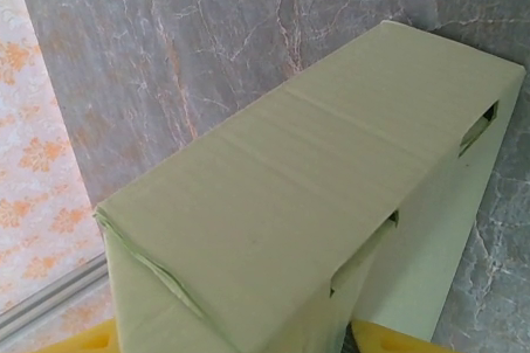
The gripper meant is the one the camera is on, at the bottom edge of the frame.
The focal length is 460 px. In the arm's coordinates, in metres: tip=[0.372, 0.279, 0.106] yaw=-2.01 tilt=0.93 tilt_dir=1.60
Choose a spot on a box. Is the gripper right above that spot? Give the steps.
Box: at (321, 187)
Spot straight below the gripper: (472, 159)
Error right in the picture ≈ -0.006 m
Error up in the picture ≈ 0.026 m, after correcting for the viewing angle (in raw pixels, the point is below the landing spot)
Picture right, in the arm's axes = (cos(yaw), sin(yaw)) = (cos(-2.01), sin(-2.01)) = (-0.425, -0.905)
Picture up, in the arm's axes = (-sin(yaw), cos(yaw)) = (0.905, -0.425)
Move = error right × picture right + error up × picture up = -0.006 × (-0.425, -0.905) + 0.026 × (0.905, -0.425) = (0.026, -0.006) m
Goal = tip + move = (0.372, 0.279) + (0.026, -0.006) = (0.398, 0.273) m
Distance to move = √(0.026² + (-0.006)²) = 0.027 m
Lined up (within 0.02 m)? 0.027 ≥ 0.02, so no
